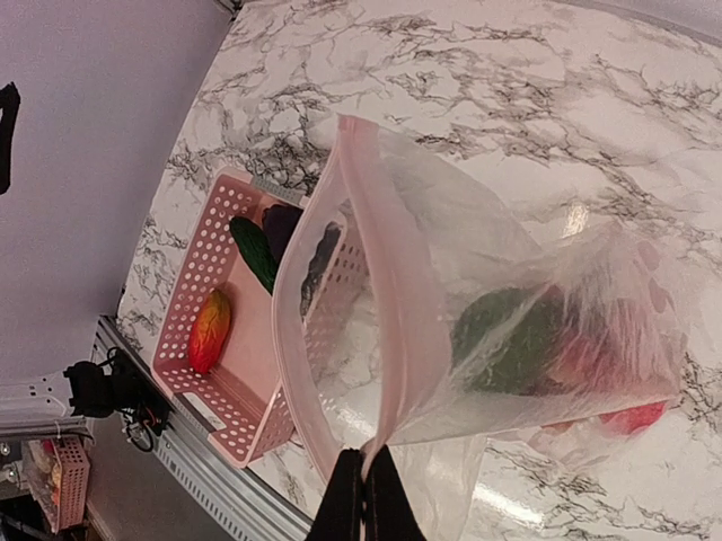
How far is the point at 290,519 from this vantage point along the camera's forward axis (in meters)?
0.430

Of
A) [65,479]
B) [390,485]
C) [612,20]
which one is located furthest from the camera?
[65,479]

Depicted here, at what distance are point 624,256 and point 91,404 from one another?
28.38 inches

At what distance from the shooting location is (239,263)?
0.518 meters

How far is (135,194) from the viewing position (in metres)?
0.695

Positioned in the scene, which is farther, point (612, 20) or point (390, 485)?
point (612, 20)

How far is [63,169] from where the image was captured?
0.552 m

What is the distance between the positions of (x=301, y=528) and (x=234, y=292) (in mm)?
329

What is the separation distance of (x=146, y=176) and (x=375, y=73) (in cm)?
51.1

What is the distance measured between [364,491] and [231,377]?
1.531 feet

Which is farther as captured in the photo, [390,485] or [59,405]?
[59,405]

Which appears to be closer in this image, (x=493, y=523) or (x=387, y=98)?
(x=493, y=523)

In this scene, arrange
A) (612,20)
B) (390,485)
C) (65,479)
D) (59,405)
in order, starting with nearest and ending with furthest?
1. (390,485)
2. (612,20)
3. (59,405)
4. (65,479)

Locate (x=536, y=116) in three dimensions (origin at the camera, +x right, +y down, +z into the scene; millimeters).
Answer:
(192, -157, 353)

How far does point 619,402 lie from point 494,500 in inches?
6.36

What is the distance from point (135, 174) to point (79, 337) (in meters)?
0.367

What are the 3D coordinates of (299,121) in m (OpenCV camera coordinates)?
(-0.071, -0.201, 0.507)

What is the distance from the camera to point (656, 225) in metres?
0.284

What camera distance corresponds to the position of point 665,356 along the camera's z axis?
24.8cm

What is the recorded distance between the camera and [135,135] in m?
0.649

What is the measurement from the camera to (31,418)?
0.622 metres

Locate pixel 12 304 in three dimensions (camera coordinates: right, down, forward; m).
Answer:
(-0.636, 0.070, 0.536)

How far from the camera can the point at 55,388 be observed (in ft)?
1.509
